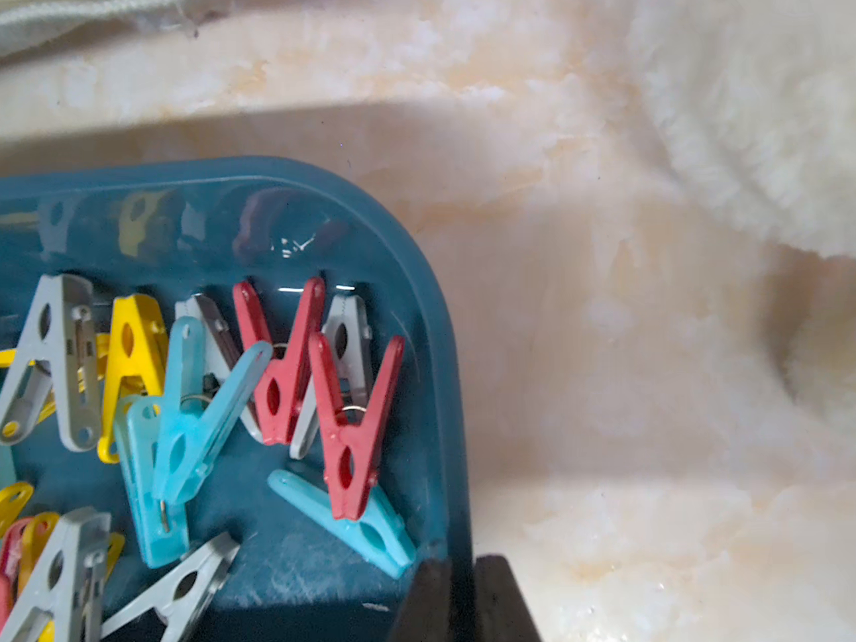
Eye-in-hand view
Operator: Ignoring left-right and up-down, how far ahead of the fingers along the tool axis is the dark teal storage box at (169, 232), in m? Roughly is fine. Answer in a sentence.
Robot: In the pointing direction, the distance still to close between the jaws and the dark teal storage box at (169, 232) is 0.06 meters.
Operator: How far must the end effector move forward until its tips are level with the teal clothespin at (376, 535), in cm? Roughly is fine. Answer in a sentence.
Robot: The axial distance from the jaws to the teal clothespin at (376, 535) is 4 centimeters.
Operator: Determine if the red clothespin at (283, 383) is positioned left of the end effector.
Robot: yep
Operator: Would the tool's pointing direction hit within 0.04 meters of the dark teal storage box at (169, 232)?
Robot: nope
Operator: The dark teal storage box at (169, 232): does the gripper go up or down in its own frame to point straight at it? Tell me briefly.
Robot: It's up.
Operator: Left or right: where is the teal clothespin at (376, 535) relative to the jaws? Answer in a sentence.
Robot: Measured against the claw, the teal clothespin at (376, 535) lies left.
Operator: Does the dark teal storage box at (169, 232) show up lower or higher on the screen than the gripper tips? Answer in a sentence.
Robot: In the picture, the dark teal storage box at (169, 232) appears higher than the gripper tips.
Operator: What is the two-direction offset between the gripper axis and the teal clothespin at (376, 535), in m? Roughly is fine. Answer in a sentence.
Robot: It's 0.03 meters to the left and 0.03 meters down in the gripper's frame.
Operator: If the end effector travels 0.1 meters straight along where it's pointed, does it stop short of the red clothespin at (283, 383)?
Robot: nope
